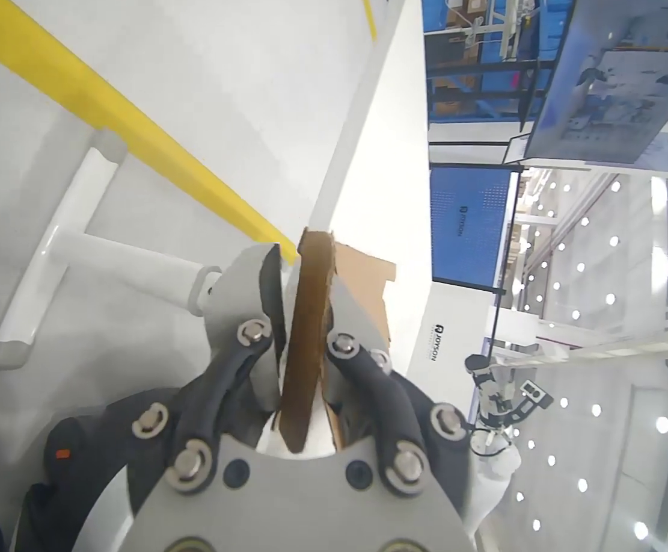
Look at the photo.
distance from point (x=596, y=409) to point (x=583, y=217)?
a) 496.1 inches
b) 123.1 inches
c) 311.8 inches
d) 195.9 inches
b) 123.1 inches
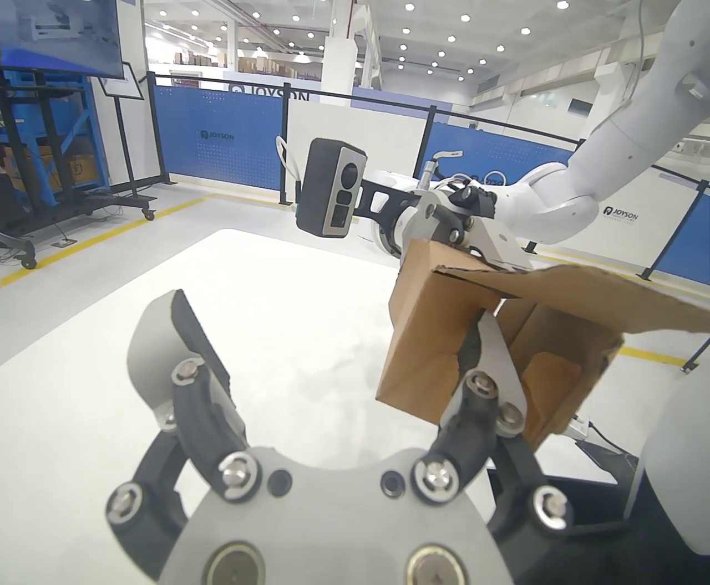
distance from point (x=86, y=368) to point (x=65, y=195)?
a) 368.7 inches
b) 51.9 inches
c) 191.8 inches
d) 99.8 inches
d) 99.8 inches
